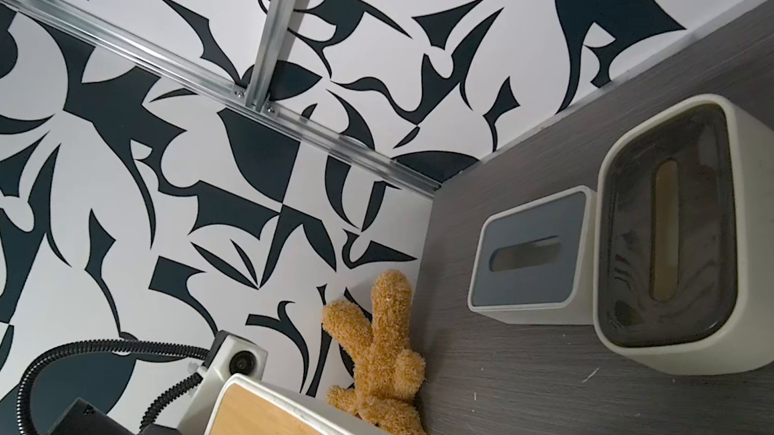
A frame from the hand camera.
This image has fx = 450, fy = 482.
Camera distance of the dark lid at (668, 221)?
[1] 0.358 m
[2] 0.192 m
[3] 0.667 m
1
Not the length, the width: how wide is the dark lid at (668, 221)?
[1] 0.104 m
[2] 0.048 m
1
